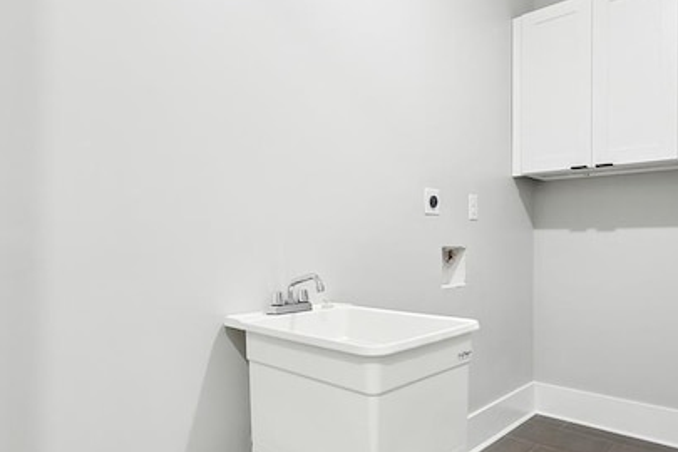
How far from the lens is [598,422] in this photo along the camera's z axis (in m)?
2.55

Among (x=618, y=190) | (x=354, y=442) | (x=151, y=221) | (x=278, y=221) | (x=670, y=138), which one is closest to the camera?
(x=354, y=442)

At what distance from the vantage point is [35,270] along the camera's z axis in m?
1.05

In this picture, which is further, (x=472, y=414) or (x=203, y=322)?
(x=472, y=414)

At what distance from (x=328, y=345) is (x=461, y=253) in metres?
1.44

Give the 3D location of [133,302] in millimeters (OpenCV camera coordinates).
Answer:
(-516, 195, 1197)

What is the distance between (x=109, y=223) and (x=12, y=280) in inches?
9.2

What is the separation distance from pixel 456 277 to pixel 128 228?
1590mm

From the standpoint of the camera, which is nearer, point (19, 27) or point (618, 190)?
point (19, 27)

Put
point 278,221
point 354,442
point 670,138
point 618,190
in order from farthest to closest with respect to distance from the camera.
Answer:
point 618,190, point 670,138, point 278,221, point 354,442

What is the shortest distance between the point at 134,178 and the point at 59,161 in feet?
0.56

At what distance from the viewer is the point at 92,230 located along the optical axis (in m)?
1.14

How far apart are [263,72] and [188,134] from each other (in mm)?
342

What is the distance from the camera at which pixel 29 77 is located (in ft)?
3.47

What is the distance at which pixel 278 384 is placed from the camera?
122cm

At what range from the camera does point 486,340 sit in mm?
2437

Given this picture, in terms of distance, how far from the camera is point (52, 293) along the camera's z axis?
3.50ft

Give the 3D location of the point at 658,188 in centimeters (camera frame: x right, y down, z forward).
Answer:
(171, -20, 246)

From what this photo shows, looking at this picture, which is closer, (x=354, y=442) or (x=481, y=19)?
(x=354, y=442)

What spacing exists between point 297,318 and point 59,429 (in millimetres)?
635

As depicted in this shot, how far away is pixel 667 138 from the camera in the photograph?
219 centimetres

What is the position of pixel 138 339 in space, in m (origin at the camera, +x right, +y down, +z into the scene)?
(-0.51, 0.29, 1.20)

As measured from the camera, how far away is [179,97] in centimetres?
131
